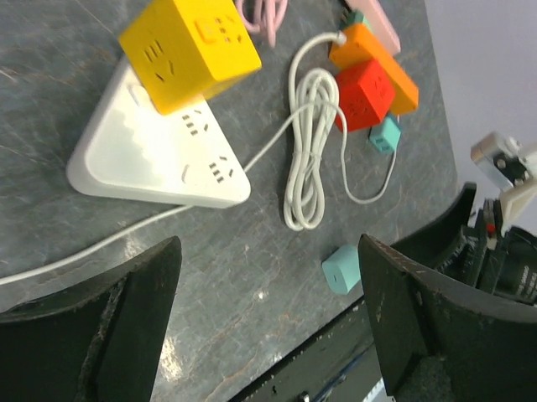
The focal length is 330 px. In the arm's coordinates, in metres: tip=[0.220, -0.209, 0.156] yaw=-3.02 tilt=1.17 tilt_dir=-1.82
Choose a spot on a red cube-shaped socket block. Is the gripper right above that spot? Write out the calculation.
Red cube-shaped socket block: at (366, 88)
Where the gripper would land: (151, 247)
Error right in the picture ~ 0.211 m
Error up in the picture ~ 0.180 m
Picture right, in the arm's axes = (cos(yaw), sin(yaw)) = (cos(-3.02), sin(-3.02)) = (-0.993, -0.121)
Picture up, in the arm's axes = (-sin(yaw), cos(yaw)) = (0.121, -0.993)
Move = error right * picture right + error up * picture up = 0.211 * (-0.993, -0.121) + 0.180 * (0.121, -0.993) = (-0.188, -0.204) m
New position = tip + move = (0.220, -0.209) + (-0.188, -0.204) = (0.032, -0.413) m
Length of the move = sqrt((-0.188)**2 + (-0.204)**2) = 0.277 m
Lined up (within 0.02 m)? 0.277 >= 0.02, so no
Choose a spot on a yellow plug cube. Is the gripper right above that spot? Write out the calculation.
Yellow plug cube: at (187, 48)
Where the gripper would land: (151, 247)
Error right in the picture ~ -0.020 m, after correcting for the viewing angle (in raw pixels, the point is right of the landing spot)
Error up in the picture ~ 0.114 m
Picture right, in the arm's axes = (cos(yaw), sin(yaw)) = (cos(-3.02), sin(-3.02)) = (-0.993, -0.121)
Picture up, in the arm's axes = (-sin(yaw), cos(yaw)) = (0.121, -0.993)
Move = error right * picture right + error up * picture up = -0.020 * (-0.993, -0.121) + 0.114 * (0.121, -0.993) = (0.034, -0.111) m
New position = tip + move = (0.220, -0.209) + (0.034, -0.111) = (0.254, -0.320) m
Length of the move = sqrt(0.034**2 + (-0.111)**2) = 0.116 m
Lined up (within 0.02 m)? 0.116 >= 0.02, so no
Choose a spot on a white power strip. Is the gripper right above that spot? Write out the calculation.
White power strip: at (135, 152)
Where the gripper would land: (151, 247)
Error right in the picture ~ -0.032 m
Error up in the picture ~ 0.060 m
Picture right, in the arm's axes = (cos(yaw), sin(yaw)) = (cos(-3.02), sin(-3.02)) = (-0.993, -0.121)
Picture up, in the arm's axes = (-sin(yaw), cos(yaw)) = (0.121, -0.993)
Move = error right * picture right + error up * picture up = -0.032 * (-0.993, -0.121) + 0.060 * (0.121, -0.993) = (0.039, -0.056) m
New position = tip + move = (0.220, -0.209) + (0.039, -0.056) = (0.259, -0.265) m
Length of the move = sqrt(0.039**2 + (-0.056)**2) = 0.068 m
Lined up (within 0.02 m)? 0.068 >= 0.02, so no
